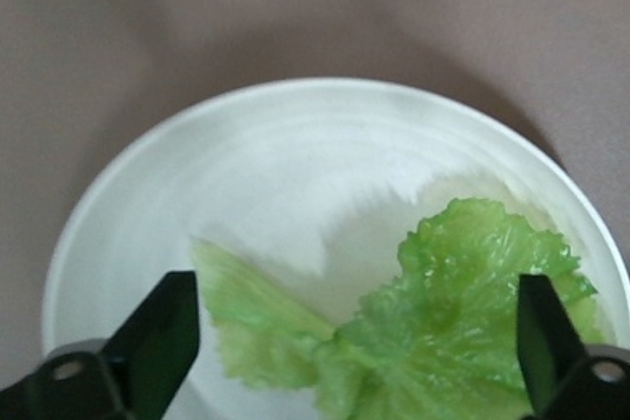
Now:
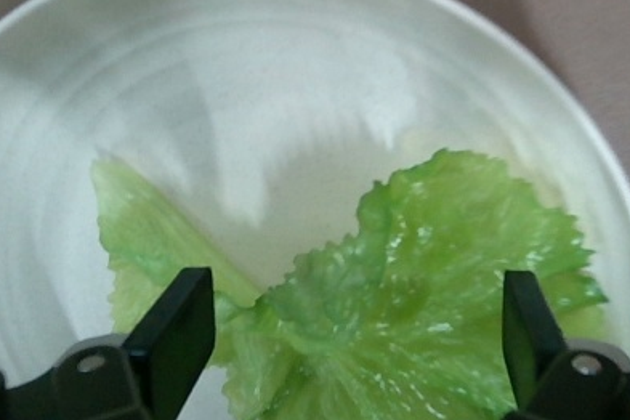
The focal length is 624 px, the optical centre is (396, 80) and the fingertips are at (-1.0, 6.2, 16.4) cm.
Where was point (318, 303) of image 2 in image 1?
[380, 329]
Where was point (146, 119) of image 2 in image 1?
[225, 209]
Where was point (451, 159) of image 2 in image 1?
[461, 205]
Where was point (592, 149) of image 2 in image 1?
[564, 185]
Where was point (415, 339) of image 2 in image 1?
[456, 343]
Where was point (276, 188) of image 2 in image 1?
[331, 245]
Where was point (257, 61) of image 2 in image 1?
[303, 153]
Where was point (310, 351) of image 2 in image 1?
[377, 365]
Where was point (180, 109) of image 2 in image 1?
[250, 197]
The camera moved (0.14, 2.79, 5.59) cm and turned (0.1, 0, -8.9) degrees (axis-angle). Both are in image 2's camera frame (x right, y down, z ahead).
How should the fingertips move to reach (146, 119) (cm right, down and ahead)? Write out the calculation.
Match in image 1: (225, 209)
Lens distortion: small
With the camera's turn undone = (225, 209) rotated by (-0.1, 0, 8.9) degrees = (207, 182)
Parallax in y = 182 - 119 = 63 px
Pixels from centre = 182 - 80 = 102 px
Depth = (focal length * move down - pixels from centre * move ahead) / parallax = (624 * 2.79 - 102 * 5.59) / 63 = (1740.96 - 570.18) / 63 = 1170.78 / 63 = 18.6 cm
Right of the camera = (x - centre x) * depth / focal length = (146 - 396) * 18.6 / 624 = -7.5 cm
Down from the camera = (y - centre y) * depth / focal length = (119 - 80) * 18.6 / 624 = 1.2 cm
Offset = (right, down, depth) - fingertips = (-7.5, 1.2, 18.6) - (-1.0, 6.2, 16.4) = (-6.5, -5.0, 2.2) cm
Between the fingers? no
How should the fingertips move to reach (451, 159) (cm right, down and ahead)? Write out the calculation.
Match in image 1: (461, 205)
Lens distortion: small
With the camera's turn undone = (461, 205) rotated by (-0.1, 0, 8.9) degrees = (441, 215)
Parallax in y = 215 - 159 = 56 px
Pixels from centre = 215 - 80 = 135 px
Depth = (focal length * move down - pixels from centre * move ahead) / parallax = (624 * 2.79 - 135 * 5.59) / 56 = (1740.96 - 754.65) / 56 = 986.31 / 56 = 17.6 cm
Right of the camera = (x - centre x) * depth / focal length = (451 - 396) * 17.6 / 624 = 1.6 cm
Down from the camera = (y - centre y) * depth / focal length = (159 - 80) * 17.6 / 624 = 2.2 cm
Offset = (right, down, depth) - fingertips = (1.6, 2.2, 17.6) - (-1.0, 6.2, 16.4) = (2.6, -4.0, 1.2) cm
Between the fingers? no
